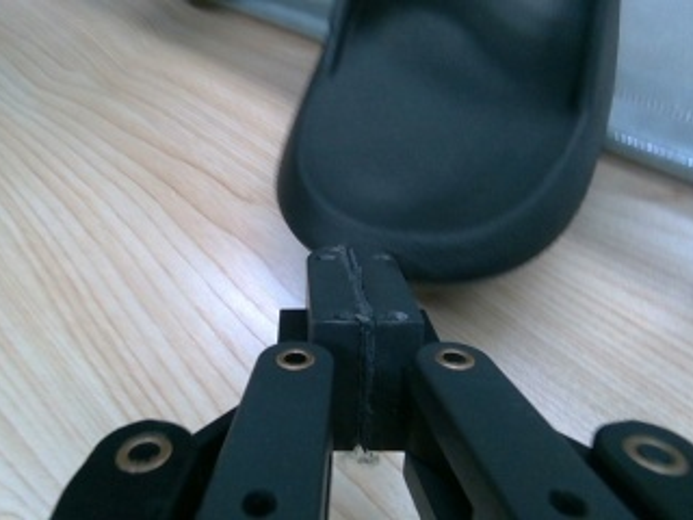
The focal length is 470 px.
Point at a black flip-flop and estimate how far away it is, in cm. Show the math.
Position in the image: (442, 152)
Edge pixels: (289, 140), (600, 140)
Size in pixels = 600 - 289 = 311 px
Actual size ≈ 8.4 cm
Depth = focal length · actual size / size in pixels = 470 · 8.4 / 311 = 12.7 cm
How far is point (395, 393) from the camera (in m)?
0.078
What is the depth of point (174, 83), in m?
0.243
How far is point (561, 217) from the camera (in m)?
0.109
